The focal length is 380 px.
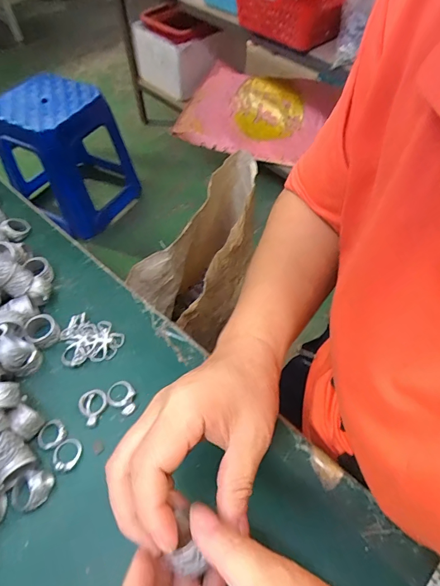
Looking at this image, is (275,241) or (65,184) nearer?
(275,241)

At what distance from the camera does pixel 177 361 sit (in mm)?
339

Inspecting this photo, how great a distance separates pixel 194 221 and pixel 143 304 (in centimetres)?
21.6

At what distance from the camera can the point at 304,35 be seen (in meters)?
0.856

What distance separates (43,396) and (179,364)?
0.117 metres

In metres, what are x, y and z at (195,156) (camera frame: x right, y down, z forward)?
(-0.095, -0.533, 1.481)

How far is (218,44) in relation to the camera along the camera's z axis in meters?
1.197

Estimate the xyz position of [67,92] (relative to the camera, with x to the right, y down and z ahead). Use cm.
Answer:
(-44.3, -58.3, 110.3)

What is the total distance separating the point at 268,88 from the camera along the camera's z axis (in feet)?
4.014

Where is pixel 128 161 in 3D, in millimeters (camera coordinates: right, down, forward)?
(-314, -450, 1297)

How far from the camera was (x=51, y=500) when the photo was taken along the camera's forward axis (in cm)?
27.6

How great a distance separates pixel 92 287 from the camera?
38.7 centimetres

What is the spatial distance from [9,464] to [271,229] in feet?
0.891

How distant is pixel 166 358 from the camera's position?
1.116ft

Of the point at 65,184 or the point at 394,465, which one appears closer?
the point at 394,465

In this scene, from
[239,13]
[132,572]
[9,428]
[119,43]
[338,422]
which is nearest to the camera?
[132,572]

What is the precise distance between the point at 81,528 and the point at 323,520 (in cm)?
17.0

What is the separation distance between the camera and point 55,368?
33.7cm

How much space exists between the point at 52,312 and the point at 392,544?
33.8 cm

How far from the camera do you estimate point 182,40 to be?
1237 mm

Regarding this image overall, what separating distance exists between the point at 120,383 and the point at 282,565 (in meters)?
0.200

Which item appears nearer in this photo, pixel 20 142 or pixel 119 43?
pixel 20 142

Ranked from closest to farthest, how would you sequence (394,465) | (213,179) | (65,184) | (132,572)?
1. (132,572)
2. (394,465)
3. (213,179)
4. (65,184)
